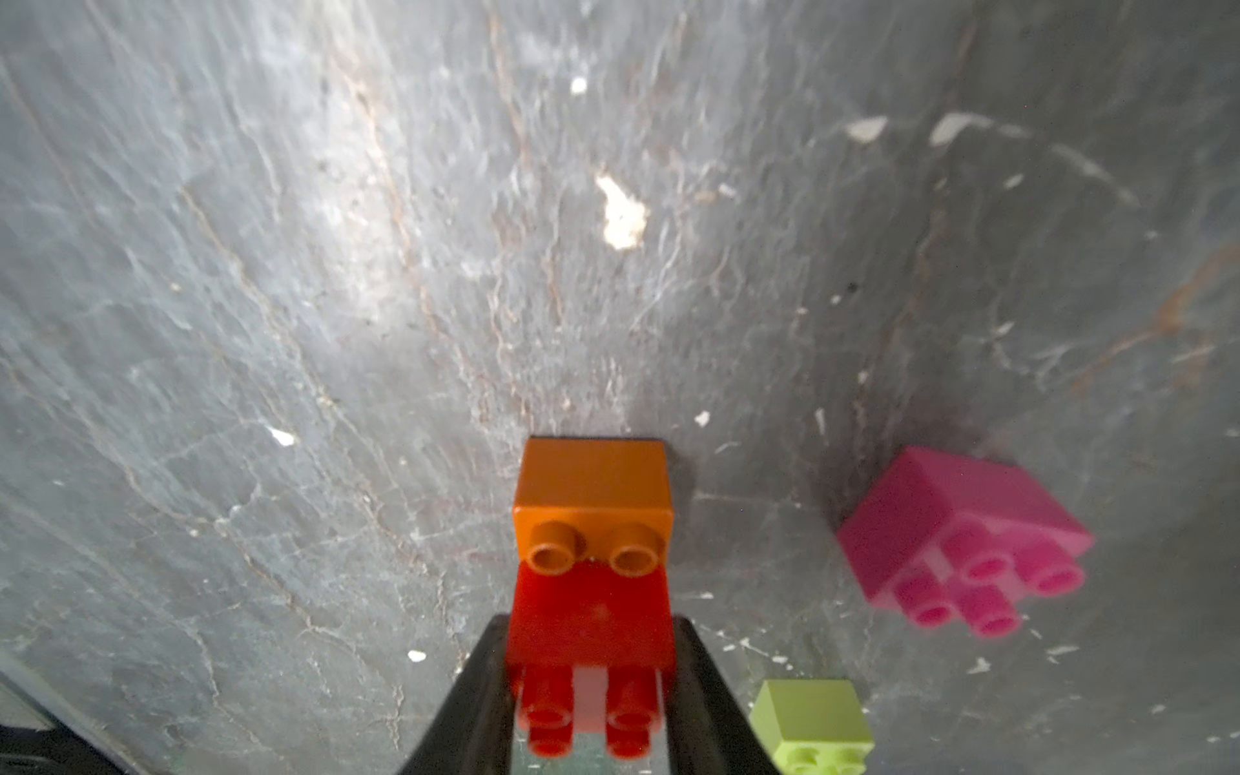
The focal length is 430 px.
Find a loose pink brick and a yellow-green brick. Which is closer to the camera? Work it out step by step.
Loose pink brick: pixel (960, 530), depth ≈ 8.8 cm
Yellow-green brick: pixel (812, 721), depth ≈ 15.3 cm
Depths: 8.8 < 15.3
Answer: loose pink brick
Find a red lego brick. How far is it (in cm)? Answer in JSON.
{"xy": [589, 624], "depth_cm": 8.5}
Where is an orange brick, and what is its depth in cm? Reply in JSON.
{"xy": [595, 489], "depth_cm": 8.9}
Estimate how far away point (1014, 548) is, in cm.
9.1
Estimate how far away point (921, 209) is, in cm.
7.2
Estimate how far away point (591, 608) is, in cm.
8.7
